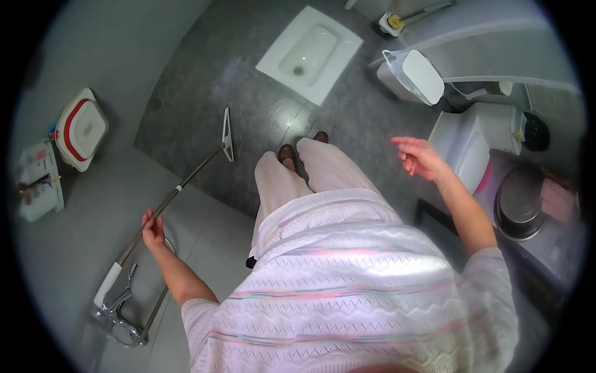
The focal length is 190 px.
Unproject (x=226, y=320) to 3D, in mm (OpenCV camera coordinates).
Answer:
(-81, 151, 154)

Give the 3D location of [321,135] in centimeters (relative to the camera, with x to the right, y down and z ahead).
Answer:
(11.8, -26.2, 110.4)

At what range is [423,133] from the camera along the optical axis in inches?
43.72

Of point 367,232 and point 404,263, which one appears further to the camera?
point 367,232

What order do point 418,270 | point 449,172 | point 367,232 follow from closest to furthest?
point 418,270
point 367,232
point 449,172

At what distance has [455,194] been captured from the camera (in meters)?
0.275

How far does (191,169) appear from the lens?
1079mm

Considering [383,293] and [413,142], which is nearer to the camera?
[383,293]

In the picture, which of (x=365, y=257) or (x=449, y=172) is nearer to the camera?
(x=365, y=257)

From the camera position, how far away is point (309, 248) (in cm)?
19.5

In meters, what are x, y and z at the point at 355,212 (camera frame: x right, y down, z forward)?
(0.097, 0.057, 0.329)

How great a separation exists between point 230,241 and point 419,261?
0.792 m

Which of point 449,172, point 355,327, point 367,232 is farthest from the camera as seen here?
point 449,172

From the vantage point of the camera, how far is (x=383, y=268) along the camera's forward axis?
0.544ft

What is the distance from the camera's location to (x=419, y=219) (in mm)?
1330

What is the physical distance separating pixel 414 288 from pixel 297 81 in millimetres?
1144

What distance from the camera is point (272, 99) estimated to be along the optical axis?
1.025 m

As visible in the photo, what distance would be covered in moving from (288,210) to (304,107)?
837mm

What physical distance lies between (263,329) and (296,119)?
106.9 cm

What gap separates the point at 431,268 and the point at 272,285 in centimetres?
17.0

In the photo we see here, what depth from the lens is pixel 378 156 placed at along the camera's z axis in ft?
3.872

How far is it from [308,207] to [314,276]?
0.186 m

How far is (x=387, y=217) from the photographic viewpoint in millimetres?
328
